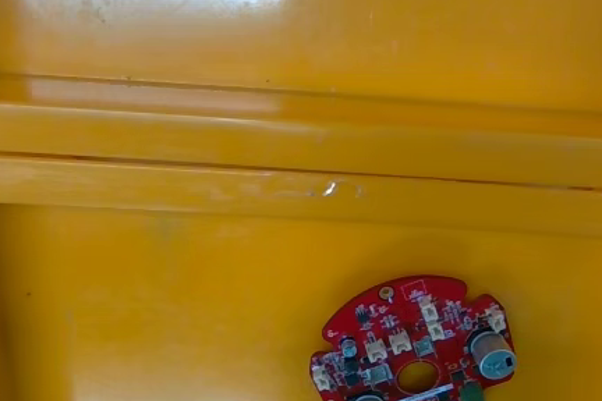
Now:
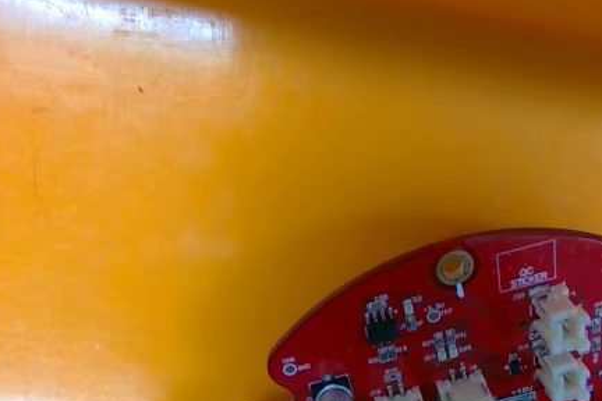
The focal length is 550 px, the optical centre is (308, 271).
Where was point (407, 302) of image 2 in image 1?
[371, 306]
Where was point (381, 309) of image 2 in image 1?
[361, 309]
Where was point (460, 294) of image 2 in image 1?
[390, 301]
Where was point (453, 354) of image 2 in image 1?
[392, 324]
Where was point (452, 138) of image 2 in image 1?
[385, 241]
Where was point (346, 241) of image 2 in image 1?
[348, 283]
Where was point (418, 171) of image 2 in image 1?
[374, 254]
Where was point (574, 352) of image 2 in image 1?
[437, 320]
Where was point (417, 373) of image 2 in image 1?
[379, 333]
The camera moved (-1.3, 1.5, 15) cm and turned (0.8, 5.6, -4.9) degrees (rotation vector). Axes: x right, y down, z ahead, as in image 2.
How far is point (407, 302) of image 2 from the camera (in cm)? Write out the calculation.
In image 1: (371, 306)
Lens distortion: small
Without the rotation = (371, 306) rotated by (-0.8, -5.6, 4.9) degrees = (314, 316)
Parallax in x = 314 - 407 = -93 px
Pixels from centre = 314 - 308 = 6 px
Depth = (focal length * move right - pixels from centre * move ahead) / parallax = (550 * (-1.3) - 6 * 15) / (-93) = (-715 - 90) / (-93) = -805 / (-93) = 8.7 cm
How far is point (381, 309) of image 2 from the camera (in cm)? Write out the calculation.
In image 1: (361, 309)
Lens distortion: small
Without the rotation = (361, 309) rotated by (-0.8, -5.6, 4.9) degrees = (303, 319)
Parallax in x = 303 - 381 = -78 px
Pixels from centre = 303 - 308 = -5 px
Depth = (focal length * move right - pixels from centre * move ahead) / parallax = (550 * (-1.3) - (-5) * 15) / (-78) = (-715 - (-75)) / (-78) = -640 / (-78) = 8.2 cm
